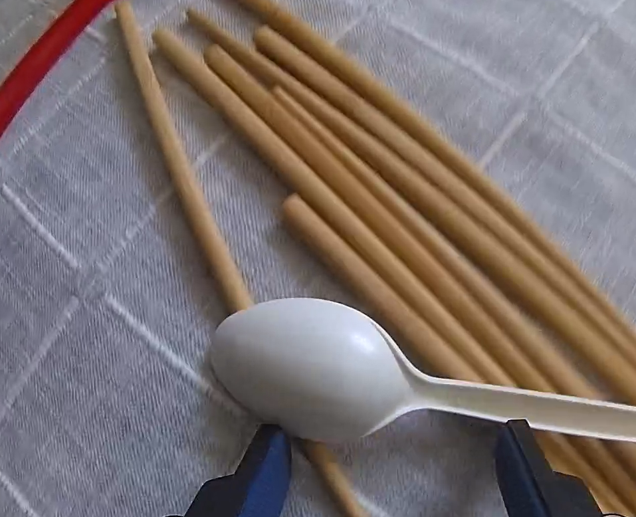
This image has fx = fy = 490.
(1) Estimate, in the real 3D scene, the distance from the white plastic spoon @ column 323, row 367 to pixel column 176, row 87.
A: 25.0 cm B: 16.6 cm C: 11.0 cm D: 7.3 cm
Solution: C: 11.0 cm
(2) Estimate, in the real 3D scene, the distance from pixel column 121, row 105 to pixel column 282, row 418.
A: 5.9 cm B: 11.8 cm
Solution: B: 11.8 cm
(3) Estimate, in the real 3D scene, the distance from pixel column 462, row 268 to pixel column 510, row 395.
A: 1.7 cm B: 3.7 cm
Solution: B: 3.7 cm
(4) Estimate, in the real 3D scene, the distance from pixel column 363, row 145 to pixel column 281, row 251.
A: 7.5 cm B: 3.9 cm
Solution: B: 3.9 cm
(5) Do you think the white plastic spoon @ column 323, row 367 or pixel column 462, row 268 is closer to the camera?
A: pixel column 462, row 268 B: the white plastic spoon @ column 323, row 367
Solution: B: the white plastic spoon @ column 323, row 367
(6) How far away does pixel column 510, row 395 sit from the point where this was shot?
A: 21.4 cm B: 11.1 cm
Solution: B: 11.1 cm
